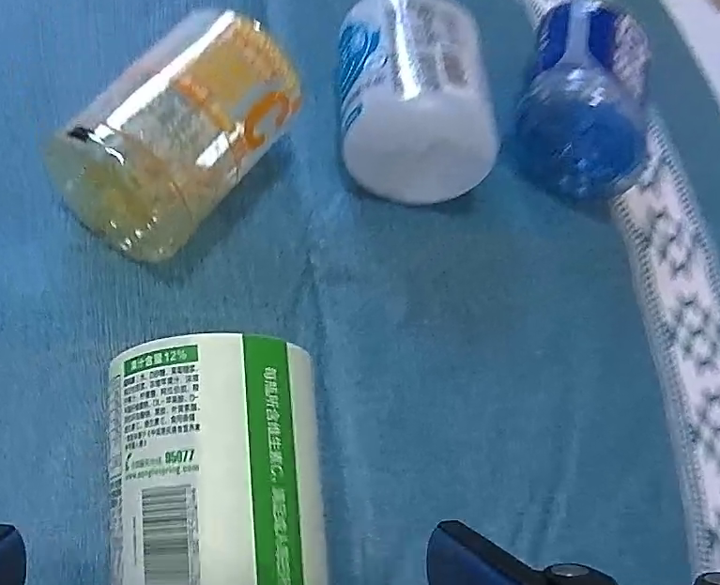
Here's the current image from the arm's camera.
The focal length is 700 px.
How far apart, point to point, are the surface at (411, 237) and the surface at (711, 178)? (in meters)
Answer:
0.225 meters
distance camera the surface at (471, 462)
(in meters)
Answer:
0.266 meters
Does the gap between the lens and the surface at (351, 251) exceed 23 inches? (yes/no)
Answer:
no
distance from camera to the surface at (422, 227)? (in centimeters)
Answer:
30.2 centimeters
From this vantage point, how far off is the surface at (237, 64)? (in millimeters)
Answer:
235 millimeters
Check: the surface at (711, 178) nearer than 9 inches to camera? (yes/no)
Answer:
no
